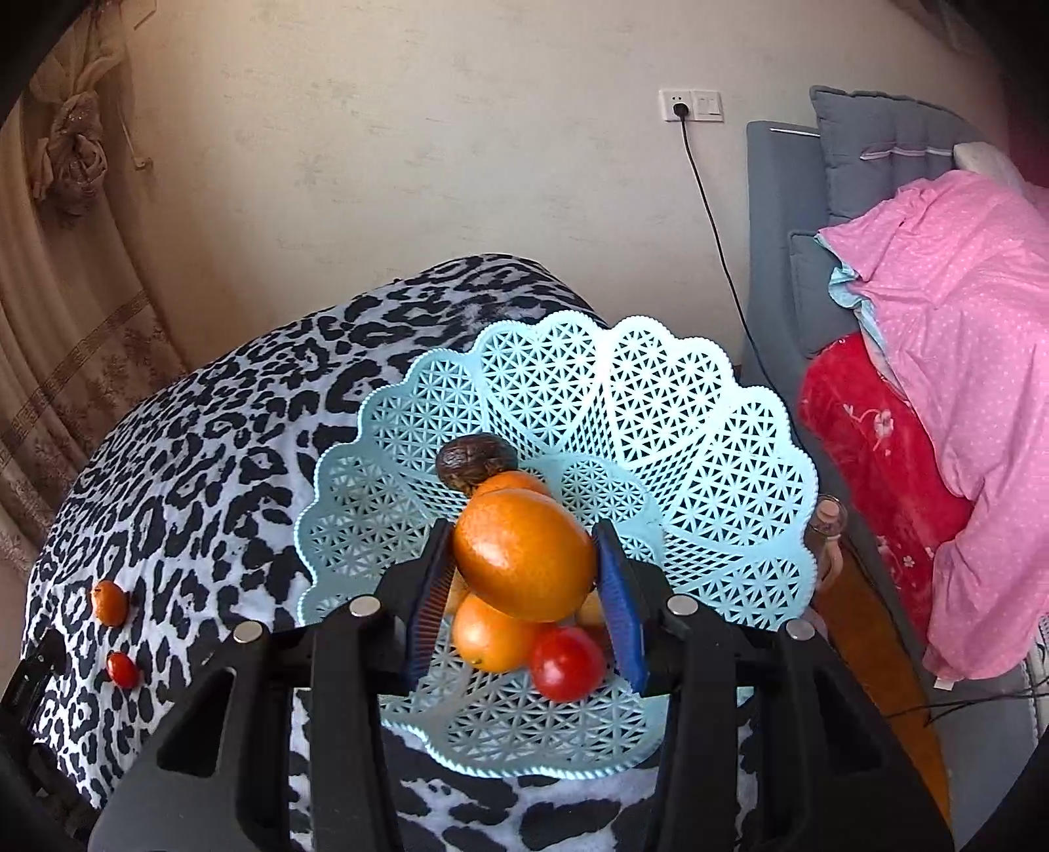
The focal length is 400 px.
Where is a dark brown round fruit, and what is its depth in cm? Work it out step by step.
Pixel: (467, 459)
Endpoints: (440, 479), (506, 441)
Size in the image = √((506 - 440)² + (479 - 441)²) = 76 px
Physical size ≈ 3.7 cm
Depth = focal length · physical size / size in the image = 400 · 3.7 / 76 = 19.5 cm
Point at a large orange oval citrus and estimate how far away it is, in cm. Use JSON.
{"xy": [526, 557], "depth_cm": 10.1}
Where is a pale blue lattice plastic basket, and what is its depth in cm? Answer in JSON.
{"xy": [639, 427], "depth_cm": 21.2}
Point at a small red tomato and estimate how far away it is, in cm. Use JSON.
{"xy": [566, 666], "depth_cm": 11.7}
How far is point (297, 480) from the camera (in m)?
0.252
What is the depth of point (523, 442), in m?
0.233
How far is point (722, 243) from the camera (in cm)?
93.6
